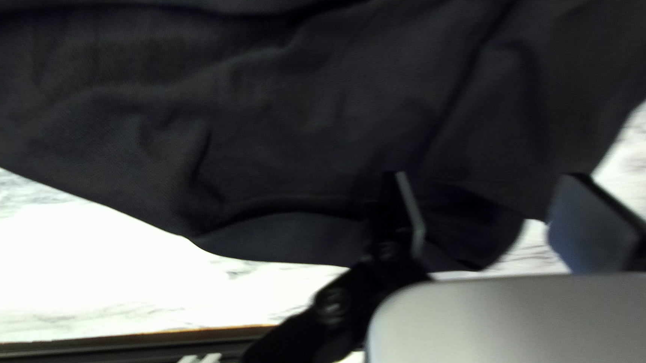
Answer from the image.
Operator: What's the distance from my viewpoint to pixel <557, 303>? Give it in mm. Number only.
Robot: 72
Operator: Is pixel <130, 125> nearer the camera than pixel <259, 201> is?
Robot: Yes.
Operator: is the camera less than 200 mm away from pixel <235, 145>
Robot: Yes.
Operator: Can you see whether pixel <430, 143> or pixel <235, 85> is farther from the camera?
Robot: pixel <430, 143>
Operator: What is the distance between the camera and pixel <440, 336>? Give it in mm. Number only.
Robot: 67
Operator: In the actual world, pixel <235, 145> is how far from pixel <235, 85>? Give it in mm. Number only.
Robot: 29
